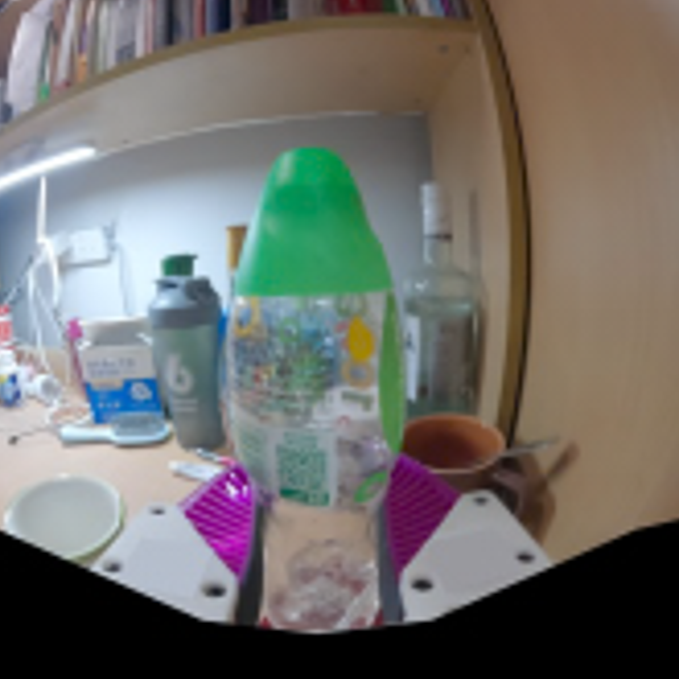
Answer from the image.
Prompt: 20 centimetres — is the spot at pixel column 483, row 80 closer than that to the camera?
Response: No

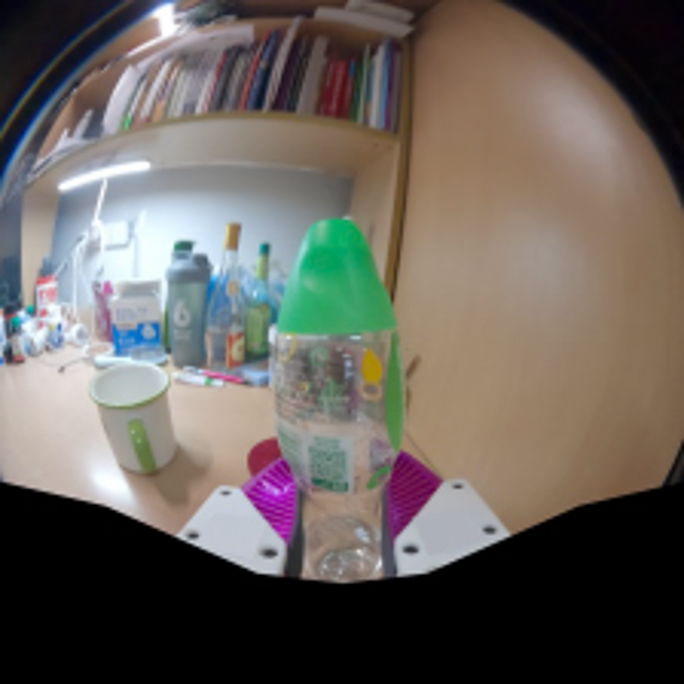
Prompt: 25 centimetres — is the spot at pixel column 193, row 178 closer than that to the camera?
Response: No

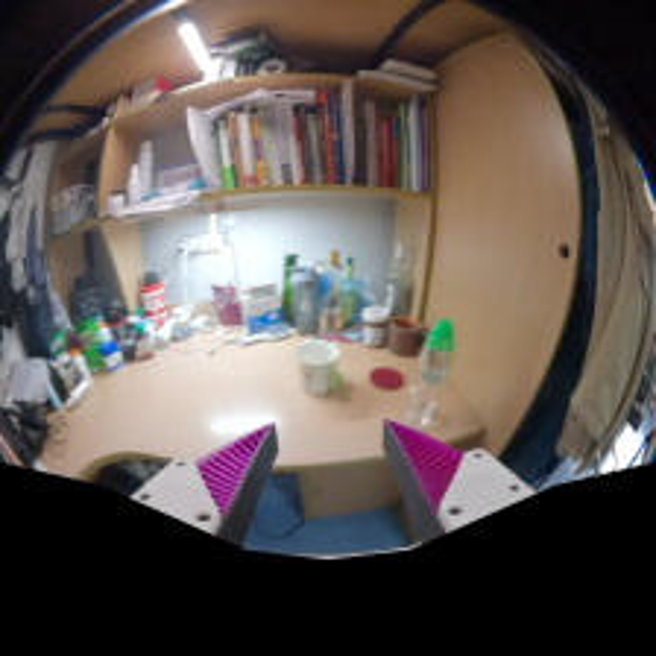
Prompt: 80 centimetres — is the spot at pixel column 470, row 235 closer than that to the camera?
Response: Yes

